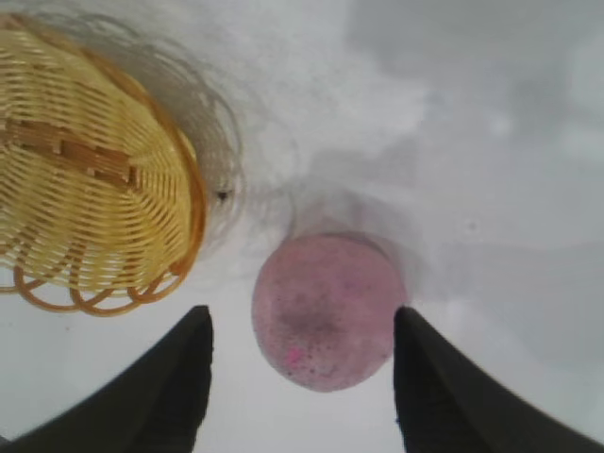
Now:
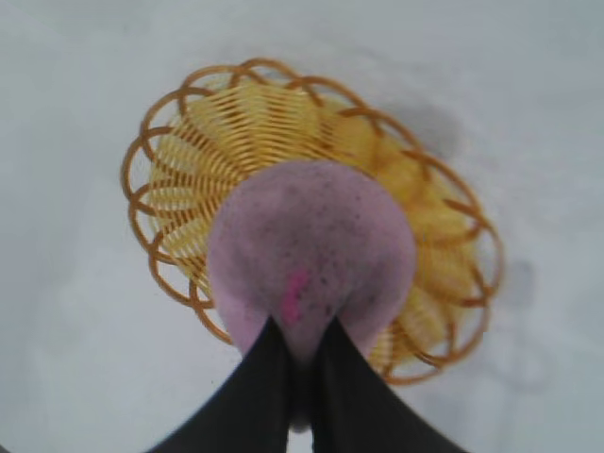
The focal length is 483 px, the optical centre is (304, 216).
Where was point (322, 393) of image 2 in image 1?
on the gripper
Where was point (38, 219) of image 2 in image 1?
out of view
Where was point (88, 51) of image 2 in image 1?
out of view
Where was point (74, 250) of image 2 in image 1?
out of view
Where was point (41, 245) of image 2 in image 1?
out of view
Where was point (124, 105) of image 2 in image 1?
out of view
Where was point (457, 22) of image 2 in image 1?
out of view
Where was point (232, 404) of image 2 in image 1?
on the gripper
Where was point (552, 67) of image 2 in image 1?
out of view
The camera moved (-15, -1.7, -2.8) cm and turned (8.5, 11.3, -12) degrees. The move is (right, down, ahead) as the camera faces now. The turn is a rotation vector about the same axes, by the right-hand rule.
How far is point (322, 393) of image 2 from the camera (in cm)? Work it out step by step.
Same point in image 1: it moves with the camera, so can't triangulate
Estimated depth ≈ 8.5 cm
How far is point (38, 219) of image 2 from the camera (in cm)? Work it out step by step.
Same point in image 1: out of view, so can't triangulate
Estimated depth ≈ 29.1 cm
